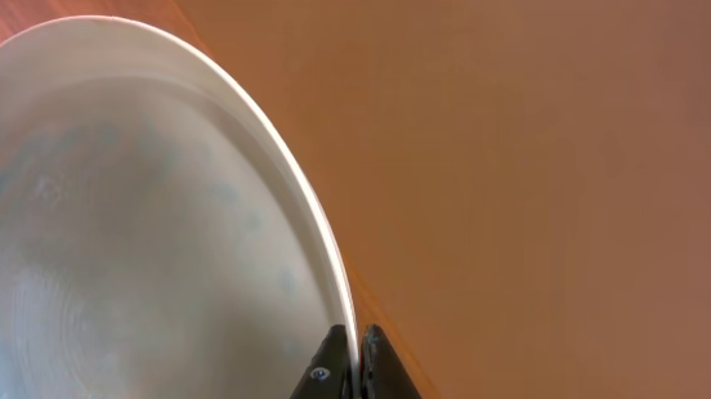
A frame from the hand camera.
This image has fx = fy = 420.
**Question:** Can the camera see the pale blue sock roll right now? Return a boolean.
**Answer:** false

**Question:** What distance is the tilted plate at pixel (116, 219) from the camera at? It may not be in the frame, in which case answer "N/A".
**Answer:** 12.1 centimeters

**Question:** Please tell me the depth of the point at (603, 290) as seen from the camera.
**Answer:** 50.4 centimeters

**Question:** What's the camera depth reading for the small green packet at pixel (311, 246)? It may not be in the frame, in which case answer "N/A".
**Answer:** N/A

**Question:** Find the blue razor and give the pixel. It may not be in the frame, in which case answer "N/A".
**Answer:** N/A

